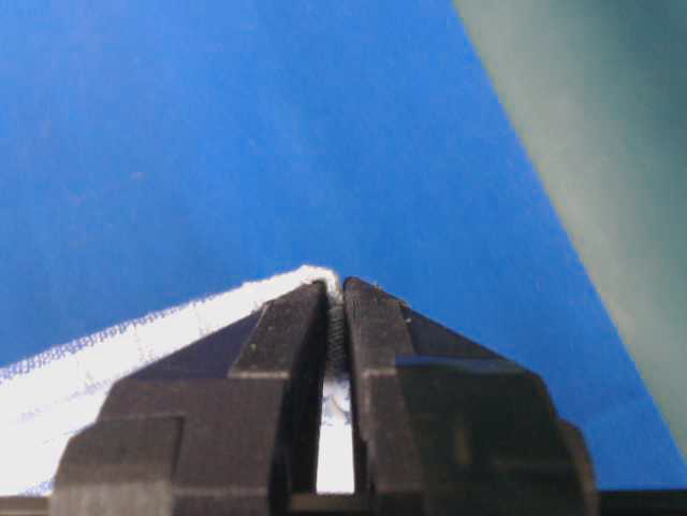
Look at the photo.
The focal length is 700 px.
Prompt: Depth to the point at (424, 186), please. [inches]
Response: That's 12.0in.

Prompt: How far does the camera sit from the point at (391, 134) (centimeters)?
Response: Depth: 31.1cm.

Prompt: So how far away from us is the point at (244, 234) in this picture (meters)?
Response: Roughly 0.285m.

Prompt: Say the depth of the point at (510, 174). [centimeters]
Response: The point at (510, 174) sits about 31.1cm away.

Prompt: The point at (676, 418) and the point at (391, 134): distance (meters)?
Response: Straight line: 0.167m.

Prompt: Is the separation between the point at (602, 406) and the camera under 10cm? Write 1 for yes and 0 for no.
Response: 0

